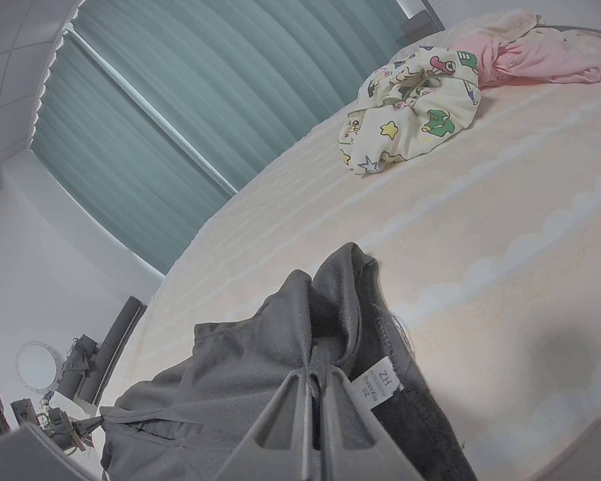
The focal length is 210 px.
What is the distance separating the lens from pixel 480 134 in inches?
6.11

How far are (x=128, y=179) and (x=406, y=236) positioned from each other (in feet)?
7.493

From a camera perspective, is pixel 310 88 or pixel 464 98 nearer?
pixel 464 98

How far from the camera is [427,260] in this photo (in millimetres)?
117

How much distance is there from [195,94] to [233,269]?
160.8 centimetres

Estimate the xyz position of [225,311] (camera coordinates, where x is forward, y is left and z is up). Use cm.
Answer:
(25.5, 10.0, -9.2)

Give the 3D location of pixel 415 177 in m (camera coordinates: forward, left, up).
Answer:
(0.182, -0.110, 0.063)

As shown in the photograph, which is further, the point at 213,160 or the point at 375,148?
the point at 213,160

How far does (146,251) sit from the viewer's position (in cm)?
203.9

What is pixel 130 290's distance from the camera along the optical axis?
194.2 cm

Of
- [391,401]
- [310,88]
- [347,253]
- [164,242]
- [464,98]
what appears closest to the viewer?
[391,401]

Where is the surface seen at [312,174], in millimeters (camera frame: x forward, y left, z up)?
(412, -24, 133)

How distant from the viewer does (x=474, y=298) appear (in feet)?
0.268

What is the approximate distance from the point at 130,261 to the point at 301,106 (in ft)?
7.828

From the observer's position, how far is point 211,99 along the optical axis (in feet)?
4.267

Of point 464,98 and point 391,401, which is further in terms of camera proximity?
point 464,98

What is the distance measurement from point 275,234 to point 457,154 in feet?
0.831

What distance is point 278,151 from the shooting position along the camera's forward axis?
1495 mm

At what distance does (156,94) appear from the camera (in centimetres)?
123.1

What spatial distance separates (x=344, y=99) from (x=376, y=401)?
1.645m

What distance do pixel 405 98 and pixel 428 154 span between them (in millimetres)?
112

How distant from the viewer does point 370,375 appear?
0.089 meters

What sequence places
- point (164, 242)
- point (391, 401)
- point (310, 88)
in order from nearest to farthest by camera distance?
point (391, 401) < point (310, 88) < point (164, 242)
